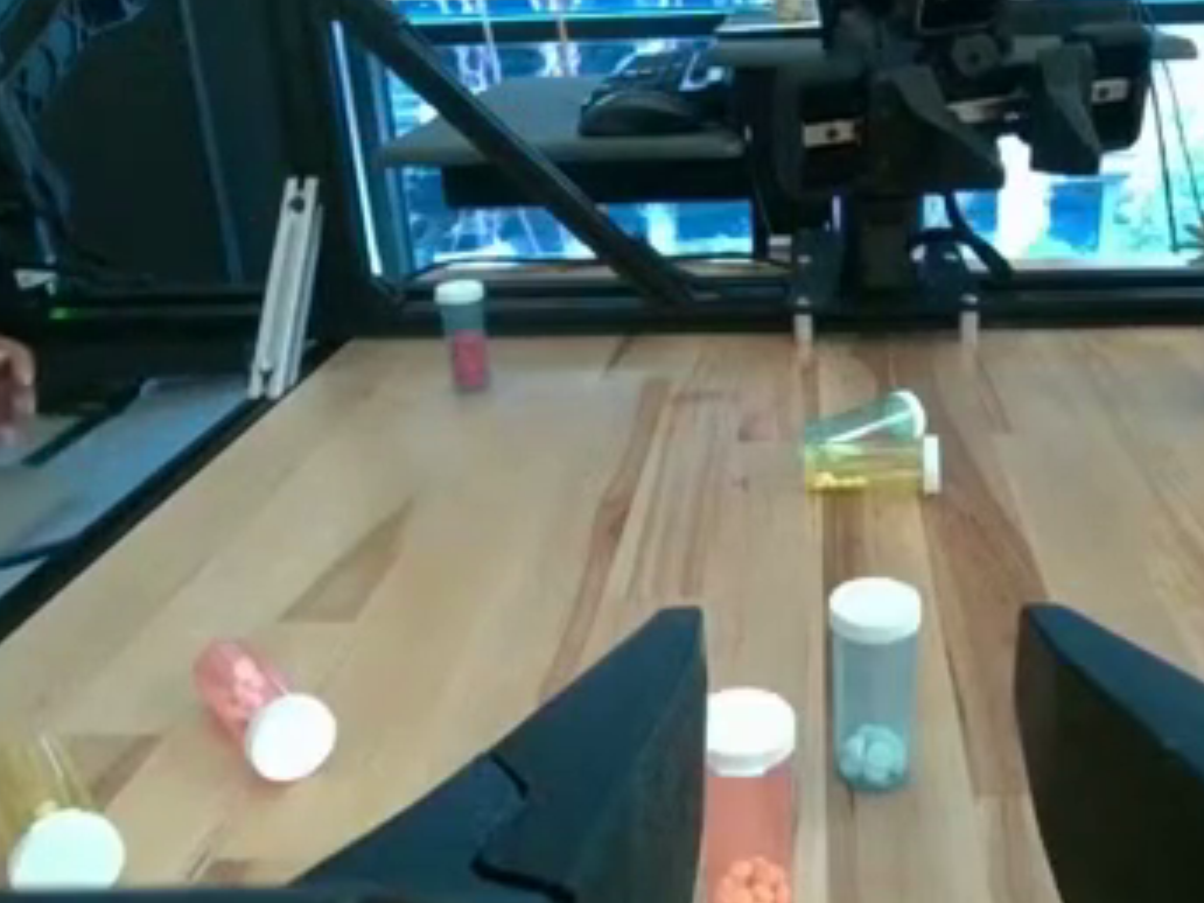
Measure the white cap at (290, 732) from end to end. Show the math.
Physical size ≈ 2.7 cm
Edges: (290, 694), (290, 782)
Size in the image = 782 − 694 = 88 px
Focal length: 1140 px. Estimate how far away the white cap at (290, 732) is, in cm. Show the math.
Distance = focal length × physical size ÷ size in the image = 1140 × 2.7 ÷ 88 = 35.0 cm
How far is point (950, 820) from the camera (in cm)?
33.7
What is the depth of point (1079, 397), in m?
0.640
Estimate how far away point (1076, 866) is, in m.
0.091
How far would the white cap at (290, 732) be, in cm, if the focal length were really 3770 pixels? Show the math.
Distance = focal length × physical size ÷ size in the image = 3770 × 2.7 ÷ 88 = 115.7 cm
